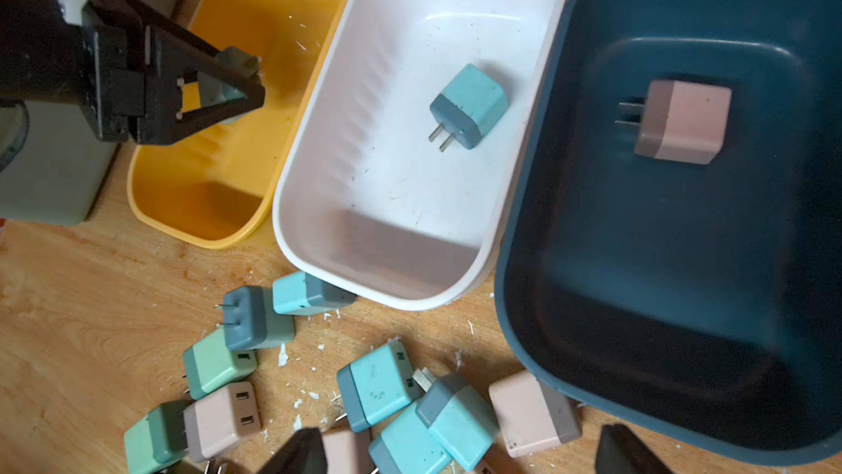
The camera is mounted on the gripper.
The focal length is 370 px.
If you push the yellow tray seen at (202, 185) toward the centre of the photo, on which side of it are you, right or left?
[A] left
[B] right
[A] left
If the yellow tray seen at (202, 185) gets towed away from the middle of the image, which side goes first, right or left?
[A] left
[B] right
[A] left
